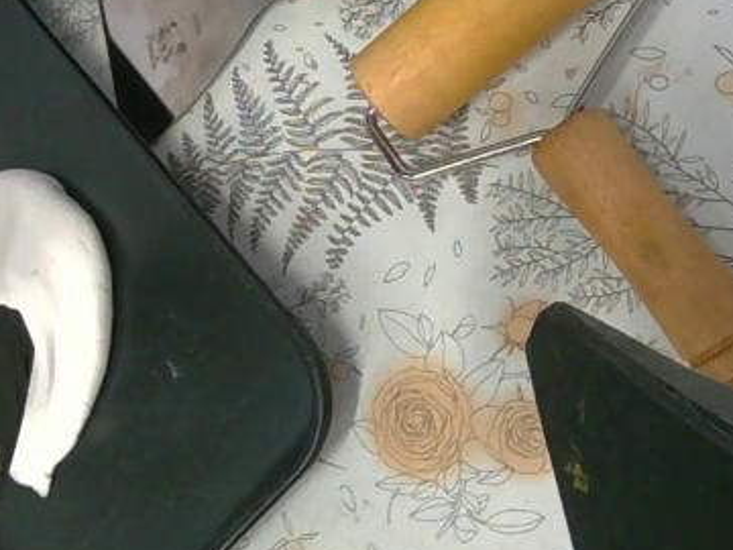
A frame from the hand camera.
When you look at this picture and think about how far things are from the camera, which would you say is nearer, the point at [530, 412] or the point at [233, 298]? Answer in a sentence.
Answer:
Of the point at [530, 412] and the point at [233, 298], nearest the camera position is the point at [530, 412].
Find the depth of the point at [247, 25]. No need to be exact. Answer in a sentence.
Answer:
The estimated depth of the point at [247, 25] from the camera is 38 centimeters.
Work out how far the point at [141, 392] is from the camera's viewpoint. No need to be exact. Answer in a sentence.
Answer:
Along the camera's viewing axis, the point at [141, 392] is 40 centimeters out.
